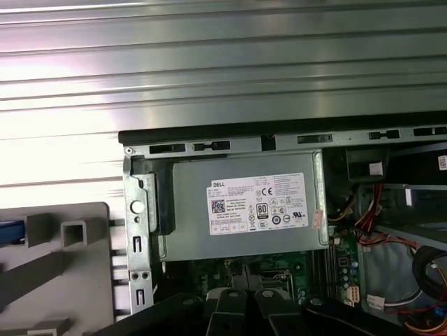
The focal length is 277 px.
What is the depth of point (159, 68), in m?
0.379
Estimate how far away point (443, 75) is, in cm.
38.8
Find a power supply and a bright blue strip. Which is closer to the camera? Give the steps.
Power supply: at (244, 210), depth: about 21.6 cm
Bright blue strip: at (10, 233), depth: about 30.7 cm
Depths: 21.6 < 30.7
Closer to the camera: power supply
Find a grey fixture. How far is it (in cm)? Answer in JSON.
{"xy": [56, 274], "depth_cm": 34.9}
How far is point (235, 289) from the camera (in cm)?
12.3
